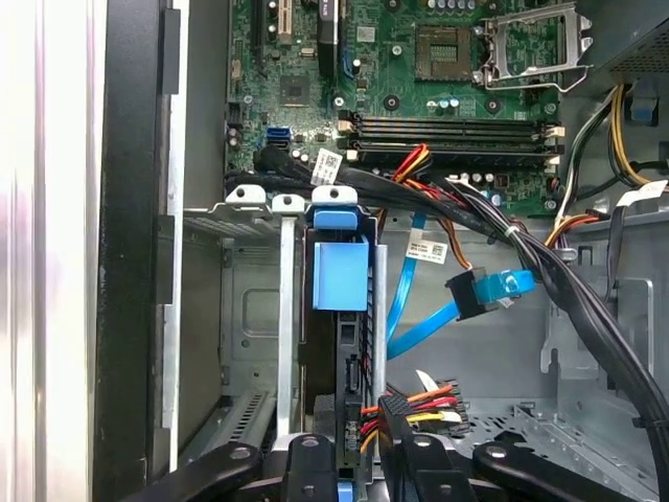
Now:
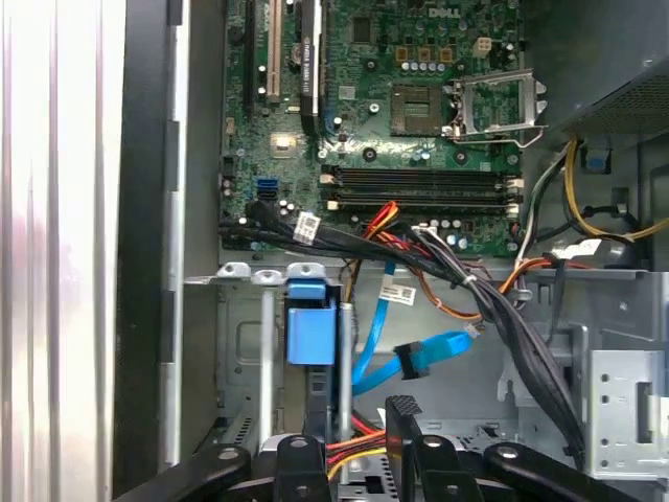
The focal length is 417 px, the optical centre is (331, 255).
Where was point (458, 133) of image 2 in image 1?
[490, 78]
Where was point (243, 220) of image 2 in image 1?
[251, 171]
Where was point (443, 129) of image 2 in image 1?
[473, 74]
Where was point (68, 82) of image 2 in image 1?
[56, 24]
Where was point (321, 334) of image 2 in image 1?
[353, 272]
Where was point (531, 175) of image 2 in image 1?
[570, 126]
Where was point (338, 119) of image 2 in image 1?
[357, 62]
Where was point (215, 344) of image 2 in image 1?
[220, 314]
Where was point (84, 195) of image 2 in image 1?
[73, 149]
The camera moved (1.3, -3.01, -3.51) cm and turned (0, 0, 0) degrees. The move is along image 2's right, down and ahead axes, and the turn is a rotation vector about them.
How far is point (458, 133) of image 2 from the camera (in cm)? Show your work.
Same point in image 1: (490, 78)
Lens distortion: small
Without the rotation = (490, 78) rotated by (0, 0, 0) degrees = (490, 78)
Disparity in y = 78 − 133 = -55 px
Pixels from centre = 78 − 255 = -177 px
Depth = (focal length × move down − pixels from centre × move ahead) / disparity = (417 × (-3.01) − (-177) × (-3.51)) / (-55) = (-1255.17 − 621.27) / (-55) = -1876.44 / (-55) = 34.1 cm
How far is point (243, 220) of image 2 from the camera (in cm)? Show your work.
Same point in image 1: (251, 171)
Lens distortion: small
Without the rotation = (251, 171) rotated by (0, 0, 0) degrees = (251, 171)
Disparity in y = 171 − 220 = -49 px
Pixels from centre = 171 − 255 = -84 px
Depth = (focal length × move down − pixels from centre × move ahead) / disparity = (417 × (-3.01) − (-84) × (-3.51)) / (-49) = (-1255.17 − 294.84) / (-49) = -1550.01 / (-49) = 31.6 cm
